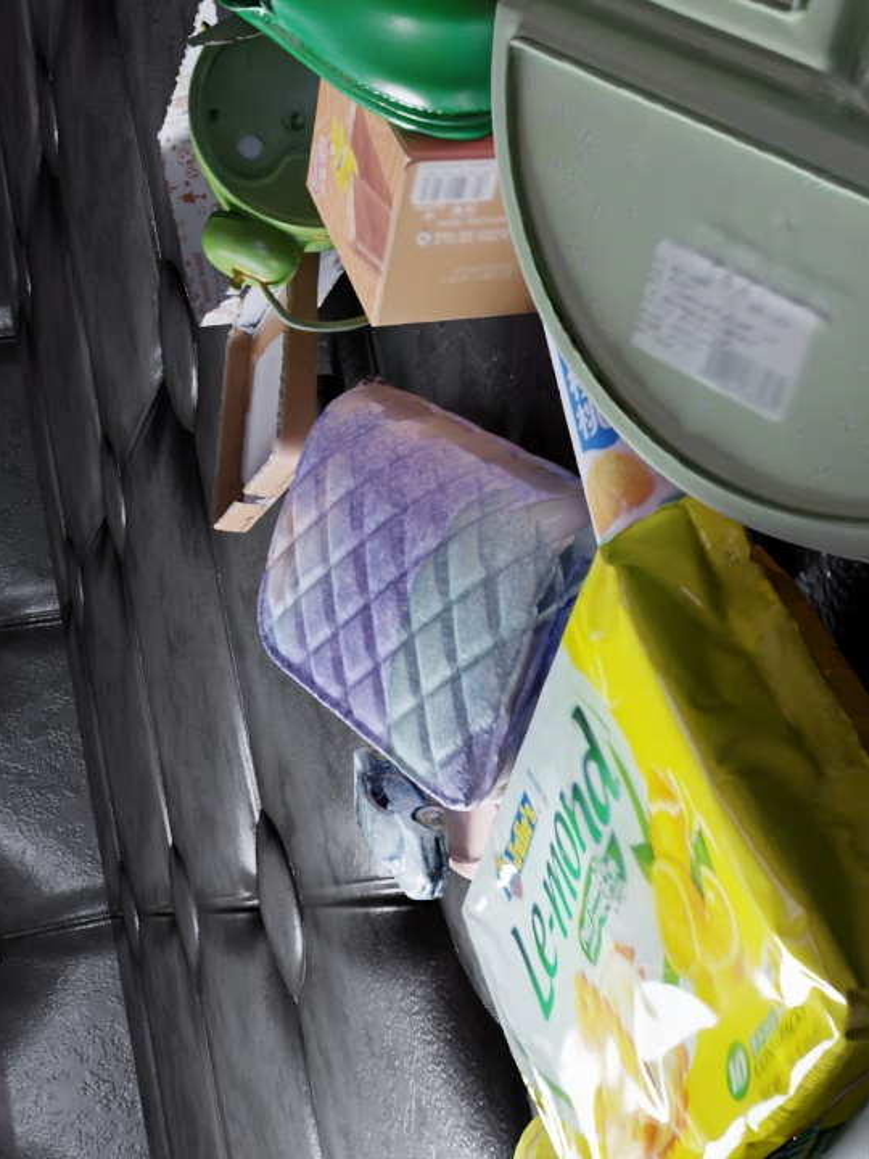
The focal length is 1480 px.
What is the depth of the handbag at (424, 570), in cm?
61.5
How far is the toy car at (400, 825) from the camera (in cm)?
77.4
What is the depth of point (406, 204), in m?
0.531
